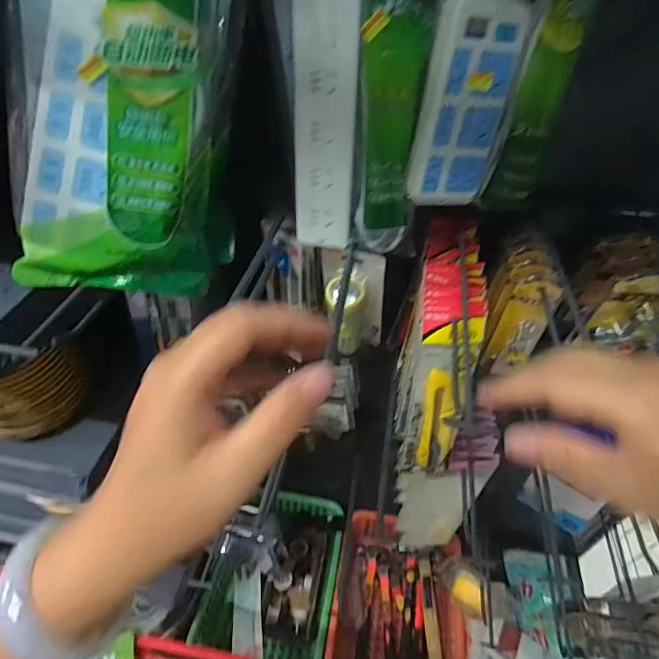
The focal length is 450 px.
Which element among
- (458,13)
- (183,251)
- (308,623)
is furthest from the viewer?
(308,623)

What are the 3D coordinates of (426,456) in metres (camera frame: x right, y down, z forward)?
(0.110, 0.141, 0.515)

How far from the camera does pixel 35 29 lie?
30.9 centimetres

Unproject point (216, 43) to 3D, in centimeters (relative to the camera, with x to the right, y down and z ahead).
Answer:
(-9.0, -22.8, 34.0)

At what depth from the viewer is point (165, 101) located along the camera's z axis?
1.113 feet

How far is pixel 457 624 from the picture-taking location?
3.457 ft

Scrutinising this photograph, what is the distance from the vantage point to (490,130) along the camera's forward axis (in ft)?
1.239

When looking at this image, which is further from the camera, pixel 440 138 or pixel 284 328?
pixel 440 138

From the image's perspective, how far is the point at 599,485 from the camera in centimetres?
20.4

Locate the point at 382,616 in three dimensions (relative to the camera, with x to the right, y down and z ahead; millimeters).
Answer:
(128, 677, 1123)

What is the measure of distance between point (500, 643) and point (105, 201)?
1195mm

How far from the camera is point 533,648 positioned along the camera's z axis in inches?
41.49

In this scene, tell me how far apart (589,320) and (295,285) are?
36.1 cm

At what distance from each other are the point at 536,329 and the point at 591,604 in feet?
1.875

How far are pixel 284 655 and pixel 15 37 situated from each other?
1228mm

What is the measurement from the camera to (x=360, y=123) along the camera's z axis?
37.7 centimetres

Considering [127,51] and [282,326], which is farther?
[127,51]

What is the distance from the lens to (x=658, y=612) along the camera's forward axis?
2.530 feet

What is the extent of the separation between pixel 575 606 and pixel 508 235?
0.678 meters

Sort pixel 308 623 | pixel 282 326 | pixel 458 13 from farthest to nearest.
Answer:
1. pixel 308 623
2. pixel 458 13
3. pixel 282 326

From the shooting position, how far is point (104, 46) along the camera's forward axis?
0.316m

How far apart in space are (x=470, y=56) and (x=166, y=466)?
351mm
